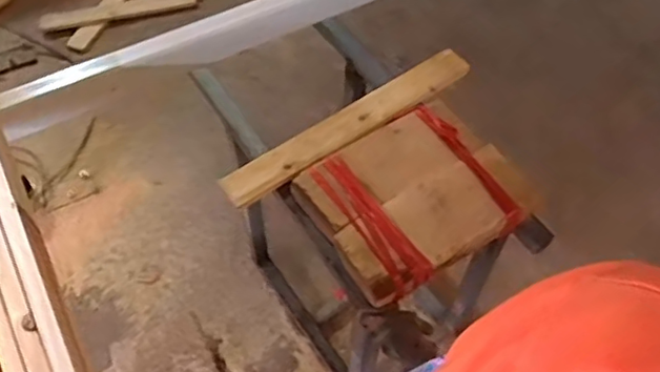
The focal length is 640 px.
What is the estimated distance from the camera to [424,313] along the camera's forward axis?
1448 millimetres

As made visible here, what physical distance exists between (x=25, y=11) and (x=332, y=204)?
1.636 metres

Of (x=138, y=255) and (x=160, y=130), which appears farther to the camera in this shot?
(x=160, y=130)

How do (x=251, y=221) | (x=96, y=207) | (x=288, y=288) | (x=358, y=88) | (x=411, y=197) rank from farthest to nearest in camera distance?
(x=96, y=207), (x=288, y=288), (x=251, y=221), (x=358, y=88), (x=411, y=197)

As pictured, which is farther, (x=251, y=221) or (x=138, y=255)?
(x=138, y=255)

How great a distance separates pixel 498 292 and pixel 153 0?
4.354 ft

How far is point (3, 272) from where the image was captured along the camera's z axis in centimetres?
50.8

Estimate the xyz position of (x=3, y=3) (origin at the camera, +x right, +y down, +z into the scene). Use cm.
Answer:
(-107.6, -60.1, 210.9)

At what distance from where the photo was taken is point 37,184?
160.7 centimetres

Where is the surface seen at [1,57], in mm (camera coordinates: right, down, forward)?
(-941, -369, 1833)

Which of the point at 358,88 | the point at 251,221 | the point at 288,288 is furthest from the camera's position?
the point at 288,288

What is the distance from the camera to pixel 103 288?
59.31 inches

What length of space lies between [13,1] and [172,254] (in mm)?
1140

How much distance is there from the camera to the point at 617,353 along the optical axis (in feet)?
0.657

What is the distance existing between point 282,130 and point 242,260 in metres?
0.526

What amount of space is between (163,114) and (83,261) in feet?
1.415

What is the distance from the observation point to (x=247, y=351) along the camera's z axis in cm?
142.8

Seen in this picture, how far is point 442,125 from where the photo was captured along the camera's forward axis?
3.148 feet

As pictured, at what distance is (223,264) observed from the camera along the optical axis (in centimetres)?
152.6

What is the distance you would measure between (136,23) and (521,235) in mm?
1429

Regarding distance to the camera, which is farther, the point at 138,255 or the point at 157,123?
the point at 157,123

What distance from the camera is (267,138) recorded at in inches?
77.56

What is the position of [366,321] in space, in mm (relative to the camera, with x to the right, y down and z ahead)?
(51, 190, 901)
